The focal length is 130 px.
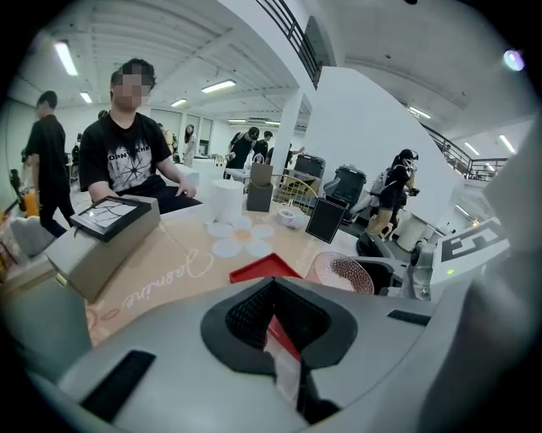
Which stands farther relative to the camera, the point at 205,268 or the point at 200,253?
the point at 200,253

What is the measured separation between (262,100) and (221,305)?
439.3 cm

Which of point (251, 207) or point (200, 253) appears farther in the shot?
point (251, 207)

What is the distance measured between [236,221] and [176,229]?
6.21 inches

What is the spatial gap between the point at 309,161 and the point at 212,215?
7.923 ft

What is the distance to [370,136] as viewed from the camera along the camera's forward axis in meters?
2.08

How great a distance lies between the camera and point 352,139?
2.27 m

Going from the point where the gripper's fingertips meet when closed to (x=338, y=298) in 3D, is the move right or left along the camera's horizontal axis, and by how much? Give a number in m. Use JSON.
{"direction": "right", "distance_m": 0.033}

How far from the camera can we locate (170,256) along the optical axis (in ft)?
0.64

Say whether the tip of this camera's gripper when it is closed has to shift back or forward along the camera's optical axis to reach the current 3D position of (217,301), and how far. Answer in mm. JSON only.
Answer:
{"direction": "back", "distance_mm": 44}

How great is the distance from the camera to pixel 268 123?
434.3 centimetres

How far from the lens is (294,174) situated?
2.35 metres

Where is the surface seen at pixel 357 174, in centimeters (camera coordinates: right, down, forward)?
(150.7, -73.3, 195.2)

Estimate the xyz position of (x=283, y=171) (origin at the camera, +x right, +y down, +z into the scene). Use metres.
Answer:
(0.243, -0.990, 2.718)

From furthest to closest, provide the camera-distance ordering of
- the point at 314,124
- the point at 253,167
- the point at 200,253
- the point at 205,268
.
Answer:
the point at 314,124 > the point at 253,167 > the point at 200,253 > the point at 205,268

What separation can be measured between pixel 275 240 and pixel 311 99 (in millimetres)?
3746

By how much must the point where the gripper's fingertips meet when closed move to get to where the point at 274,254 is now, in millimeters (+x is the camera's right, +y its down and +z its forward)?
(-3, 23, 138)

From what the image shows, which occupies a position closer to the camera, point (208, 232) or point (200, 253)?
point (200, 253)

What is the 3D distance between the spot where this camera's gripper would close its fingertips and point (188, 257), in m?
0.19

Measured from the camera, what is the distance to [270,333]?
0.13 metres

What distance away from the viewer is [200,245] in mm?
243

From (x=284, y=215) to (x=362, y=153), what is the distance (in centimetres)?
299.1

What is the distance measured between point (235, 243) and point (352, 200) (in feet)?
8.03

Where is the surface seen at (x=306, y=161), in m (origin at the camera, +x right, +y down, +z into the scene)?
(0.675, -1.054, 2.327)

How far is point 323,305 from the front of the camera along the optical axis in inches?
2.38

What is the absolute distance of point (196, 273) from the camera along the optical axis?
0.18 m

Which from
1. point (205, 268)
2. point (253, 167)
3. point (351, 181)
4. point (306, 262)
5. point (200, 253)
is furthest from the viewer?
point (351, 181)
